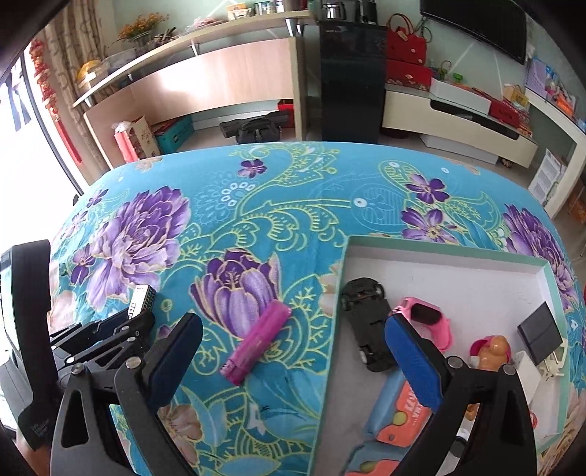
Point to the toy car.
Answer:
(366, 322)

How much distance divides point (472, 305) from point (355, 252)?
135mm

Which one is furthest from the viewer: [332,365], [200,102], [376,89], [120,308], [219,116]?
[219,116]

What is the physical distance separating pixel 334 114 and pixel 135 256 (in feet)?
3.750

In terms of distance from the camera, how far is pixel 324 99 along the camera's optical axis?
37.32 inches

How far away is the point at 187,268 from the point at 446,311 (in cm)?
26.2

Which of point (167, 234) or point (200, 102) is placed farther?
point (200, 102)

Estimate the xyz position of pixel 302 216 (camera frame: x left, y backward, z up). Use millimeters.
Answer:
(-11, -246, 39)

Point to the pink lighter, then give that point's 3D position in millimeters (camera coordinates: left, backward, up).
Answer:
(258, 339), at (27, -170, -71)

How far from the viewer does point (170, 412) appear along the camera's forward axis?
135 mm

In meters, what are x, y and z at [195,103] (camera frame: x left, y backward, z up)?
(0.628, -1.128, 0.963)

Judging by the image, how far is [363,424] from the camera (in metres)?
0.124

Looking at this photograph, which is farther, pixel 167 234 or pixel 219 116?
pixel 219 116

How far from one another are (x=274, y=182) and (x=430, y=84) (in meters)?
1.356

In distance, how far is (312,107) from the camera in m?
1.147

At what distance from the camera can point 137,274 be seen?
0.223 metres

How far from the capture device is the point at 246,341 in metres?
0.169

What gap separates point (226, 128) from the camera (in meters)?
1.083

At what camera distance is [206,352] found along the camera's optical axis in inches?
6.71

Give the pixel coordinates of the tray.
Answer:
(473, 293)
